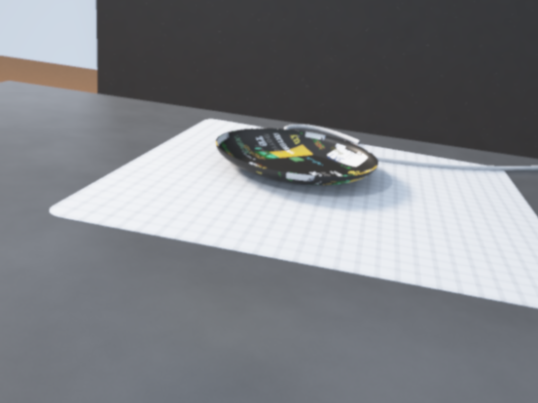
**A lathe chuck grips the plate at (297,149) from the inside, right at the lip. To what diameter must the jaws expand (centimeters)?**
15.5 centimetres.

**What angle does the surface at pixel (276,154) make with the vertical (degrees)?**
89 degrees.

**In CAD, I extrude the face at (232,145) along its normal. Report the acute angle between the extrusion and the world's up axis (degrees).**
31 degrees.

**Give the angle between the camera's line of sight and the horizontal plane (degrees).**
21 degrees.

